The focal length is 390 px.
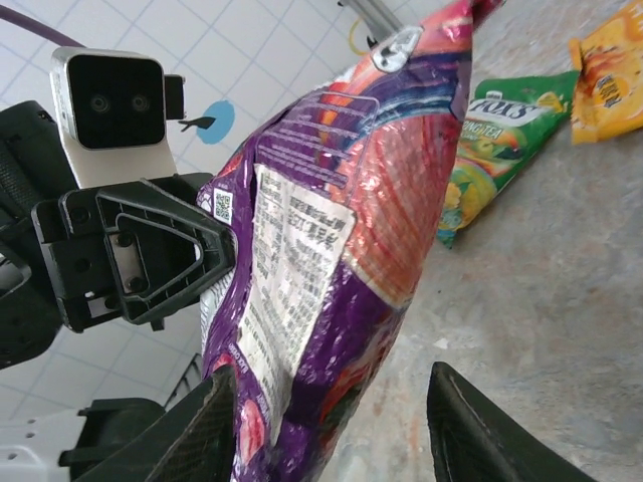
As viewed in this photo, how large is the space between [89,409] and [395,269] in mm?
374

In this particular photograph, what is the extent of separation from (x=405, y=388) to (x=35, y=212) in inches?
10.12

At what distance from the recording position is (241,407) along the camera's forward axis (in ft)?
0.37

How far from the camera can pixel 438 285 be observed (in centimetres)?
32.7

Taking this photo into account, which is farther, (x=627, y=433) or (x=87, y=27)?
(x=87, y=27)

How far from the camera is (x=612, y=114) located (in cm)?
25.6

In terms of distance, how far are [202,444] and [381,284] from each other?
0.05m

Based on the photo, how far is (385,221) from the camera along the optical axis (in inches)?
3.15

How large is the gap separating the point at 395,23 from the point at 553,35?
1.544 ft

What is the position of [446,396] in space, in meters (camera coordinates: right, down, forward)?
(0.026, 0.033, 0.083)

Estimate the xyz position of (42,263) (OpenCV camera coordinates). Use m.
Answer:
(-0.180, 0.014, 0.248)

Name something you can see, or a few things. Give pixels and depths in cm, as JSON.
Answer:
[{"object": "green packet", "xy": [492, 151], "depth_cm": 32.2}]

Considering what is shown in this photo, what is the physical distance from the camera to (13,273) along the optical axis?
0.26 metres

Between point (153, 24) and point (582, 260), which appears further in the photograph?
point (153, 24)

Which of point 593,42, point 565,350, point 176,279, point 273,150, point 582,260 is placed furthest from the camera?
point 593,42

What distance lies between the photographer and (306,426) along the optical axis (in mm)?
95

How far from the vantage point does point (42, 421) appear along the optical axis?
0.33 meters

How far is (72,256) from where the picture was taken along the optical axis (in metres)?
0.18
